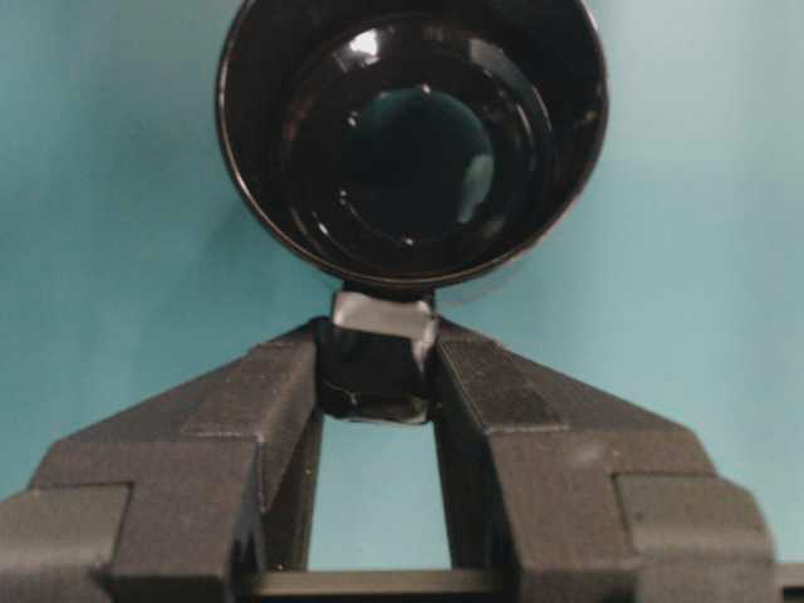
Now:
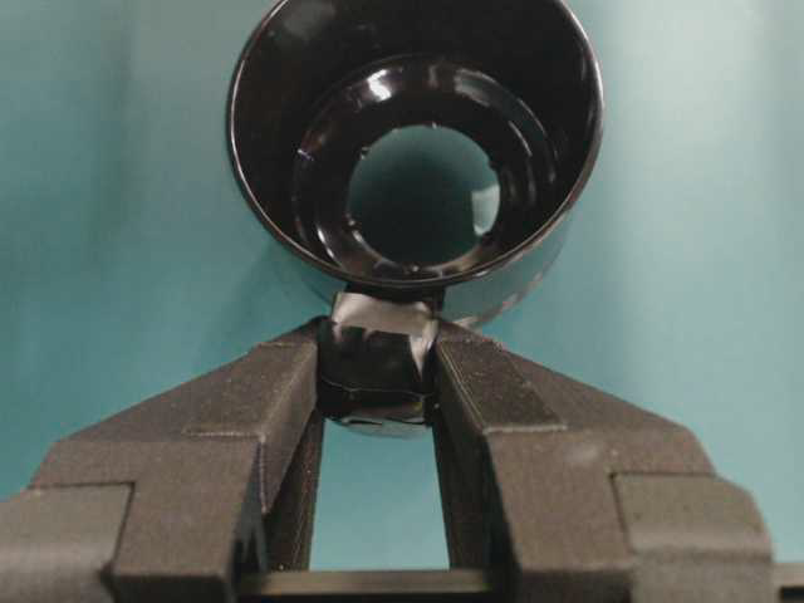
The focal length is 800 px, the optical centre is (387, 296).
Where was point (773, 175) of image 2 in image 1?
out of view
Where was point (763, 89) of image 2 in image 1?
out of view
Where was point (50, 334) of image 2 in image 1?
out of view
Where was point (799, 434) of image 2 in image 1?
[756, 122]
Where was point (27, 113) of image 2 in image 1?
out of view
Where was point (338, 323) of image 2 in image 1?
moved
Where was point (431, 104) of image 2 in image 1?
moved
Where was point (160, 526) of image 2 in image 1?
on the gripper
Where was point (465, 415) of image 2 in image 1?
on the gripper
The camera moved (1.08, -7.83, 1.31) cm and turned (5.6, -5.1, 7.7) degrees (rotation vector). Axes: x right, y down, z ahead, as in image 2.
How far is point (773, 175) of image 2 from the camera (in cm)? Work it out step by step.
In image 1: out of view, so can't triangulate
Depth by eye ≈ 22.3 cm
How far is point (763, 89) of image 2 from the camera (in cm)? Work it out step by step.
In image 1: out of view, so can't triangulate
Depth by eye ≈ 22.9 cm
